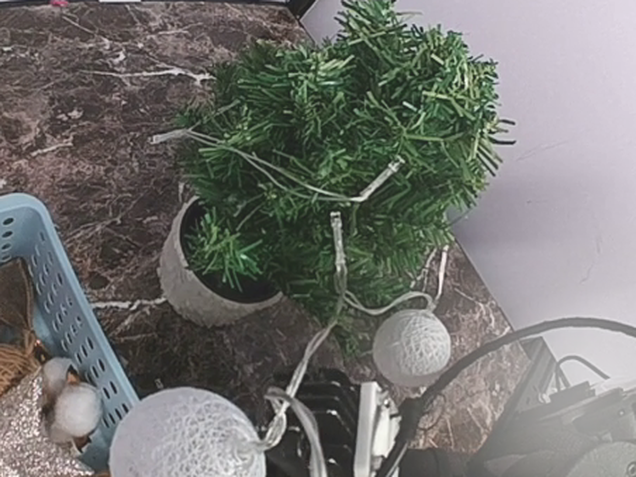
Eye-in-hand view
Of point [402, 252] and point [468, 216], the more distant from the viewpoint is point [468, 216].
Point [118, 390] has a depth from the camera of 25 cm.
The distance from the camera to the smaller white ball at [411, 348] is 28 cm.
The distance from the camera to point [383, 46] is 23 cm.
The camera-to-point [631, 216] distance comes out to 60 cm.
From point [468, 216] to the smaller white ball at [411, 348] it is 53 cm.
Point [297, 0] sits 81 cm from the camera.
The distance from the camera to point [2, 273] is 29 cm.
